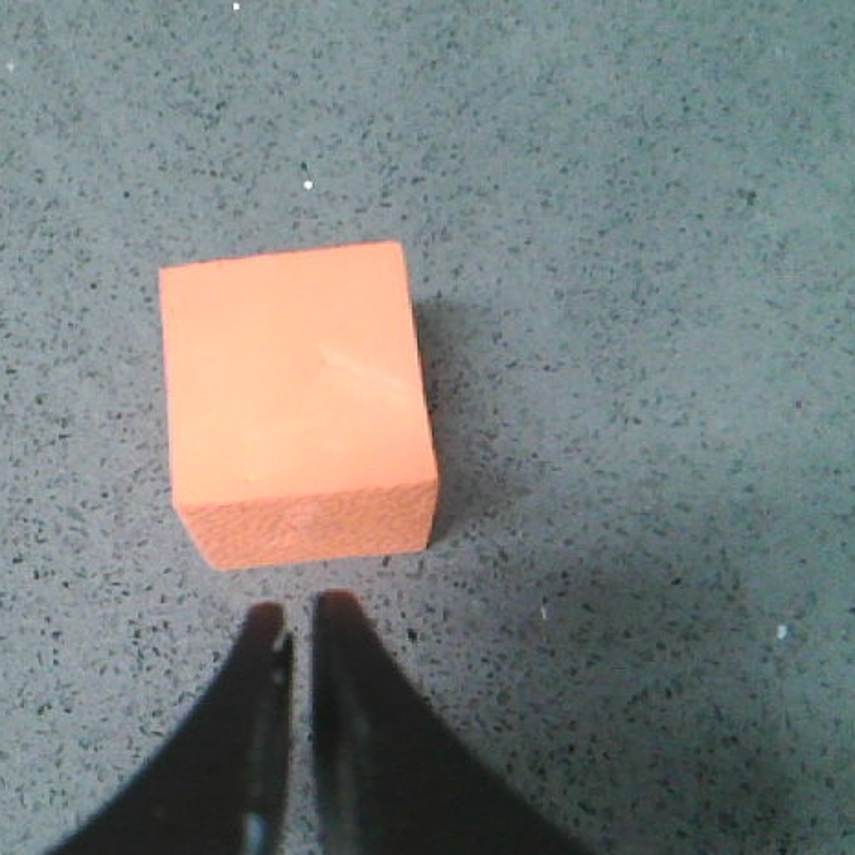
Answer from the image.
Prompt: Going 5.1 in along the direction the fingers point: short of the orange block at pixel (300,449) still? True or false?
Response: false

Prompt: Sideways move to line up with the orange block at pixel (300,449), please. Answer in inches. Use signs: + is right.
Response: -0.1

